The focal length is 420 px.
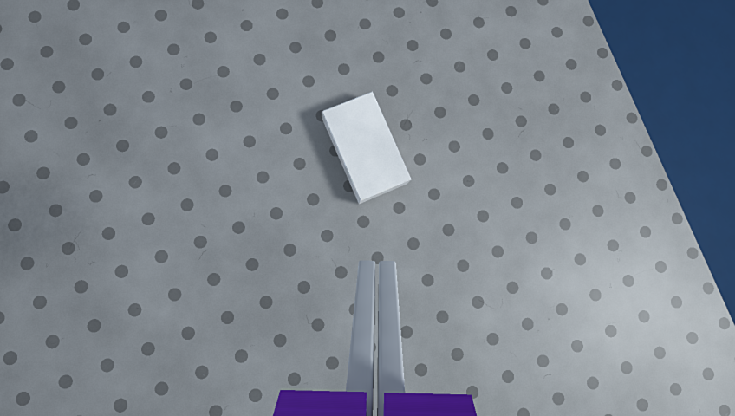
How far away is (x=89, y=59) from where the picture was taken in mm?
357

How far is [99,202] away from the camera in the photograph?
345 mm

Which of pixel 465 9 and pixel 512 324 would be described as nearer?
pixel 512 324

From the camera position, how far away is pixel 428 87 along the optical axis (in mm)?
374

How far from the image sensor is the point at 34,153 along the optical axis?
1.135 feet

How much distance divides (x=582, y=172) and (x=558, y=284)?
0.101 m

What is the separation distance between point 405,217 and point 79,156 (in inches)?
10.79

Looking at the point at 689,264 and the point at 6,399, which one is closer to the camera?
the point at 6,399

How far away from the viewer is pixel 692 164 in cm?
128.9

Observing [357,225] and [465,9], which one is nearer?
[357,225]

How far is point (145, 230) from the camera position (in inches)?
13.60

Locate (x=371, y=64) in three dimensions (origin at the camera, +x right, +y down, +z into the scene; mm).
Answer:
(3, -126, 373)

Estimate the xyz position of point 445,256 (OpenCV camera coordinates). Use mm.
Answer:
(67, 41, 359)

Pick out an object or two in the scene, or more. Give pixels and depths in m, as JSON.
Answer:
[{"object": "box", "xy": [366, 147], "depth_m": 0.341}]

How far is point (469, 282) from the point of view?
0.358m

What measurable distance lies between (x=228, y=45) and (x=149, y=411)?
1.003ft

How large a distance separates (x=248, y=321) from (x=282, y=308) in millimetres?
30

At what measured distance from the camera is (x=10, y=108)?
0.349 metres
